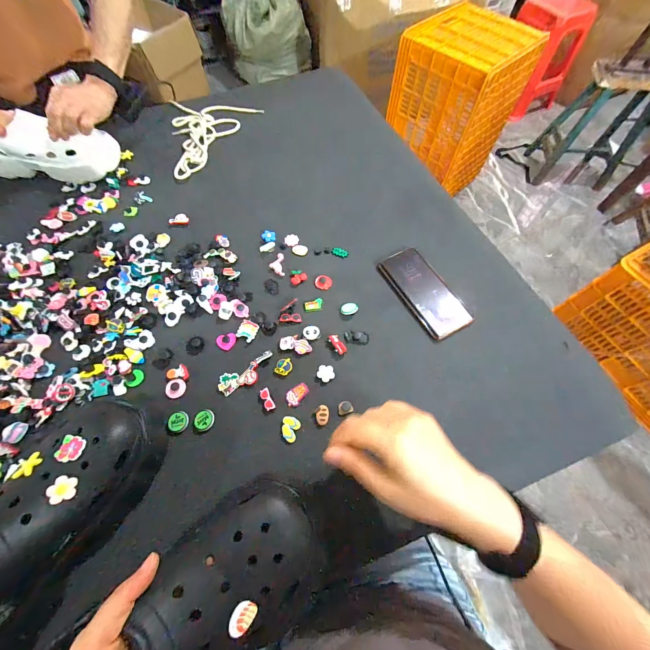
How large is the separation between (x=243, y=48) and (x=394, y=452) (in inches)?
102.37

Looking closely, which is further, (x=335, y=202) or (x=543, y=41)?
(x=543, y=41)

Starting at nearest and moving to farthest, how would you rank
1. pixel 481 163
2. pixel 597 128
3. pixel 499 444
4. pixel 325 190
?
pixel 499 444 → pixel 325 190 → pixel 481 163 → pixel 597 128

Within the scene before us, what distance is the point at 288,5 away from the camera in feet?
5.566

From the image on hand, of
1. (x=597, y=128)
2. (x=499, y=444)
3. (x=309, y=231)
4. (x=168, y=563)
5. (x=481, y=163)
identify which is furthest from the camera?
(x=597, y=128)

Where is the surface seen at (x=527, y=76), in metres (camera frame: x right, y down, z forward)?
(0.853, -1.048, 1.238)

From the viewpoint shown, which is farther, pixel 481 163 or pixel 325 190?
pixel 481 163

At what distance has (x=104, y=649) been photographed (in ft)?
0.660

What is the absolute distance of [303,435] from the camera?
0.376m

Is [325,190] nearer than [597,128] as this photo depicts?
Yes

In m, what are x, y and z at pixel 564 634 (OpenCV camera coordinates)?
(0.199, 0.257, 0.243)

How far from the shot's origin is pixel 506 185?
5.435ft

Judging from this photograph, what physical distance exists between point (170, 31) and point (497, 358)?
245.9cm

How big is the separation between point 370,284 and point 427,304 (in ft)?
0.308

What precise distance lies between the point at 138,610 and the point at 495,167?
86.84 inches

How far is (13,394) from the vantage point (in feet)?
1.301

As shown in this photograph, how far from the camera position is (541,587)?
248mm

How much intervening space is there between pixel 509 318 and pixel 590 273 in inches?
54.66

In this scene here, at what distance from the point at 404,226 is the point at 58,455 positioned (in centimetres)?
57.0

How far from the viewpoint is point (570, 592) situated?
0.788 ft

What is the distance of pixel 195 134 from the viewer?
2.143 feet

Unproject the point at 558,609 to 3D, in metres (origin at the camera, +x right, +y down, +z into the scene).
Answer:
(0.192, 0.234, 0.241)

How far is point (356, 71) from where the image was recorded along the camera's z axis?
171.8 cm
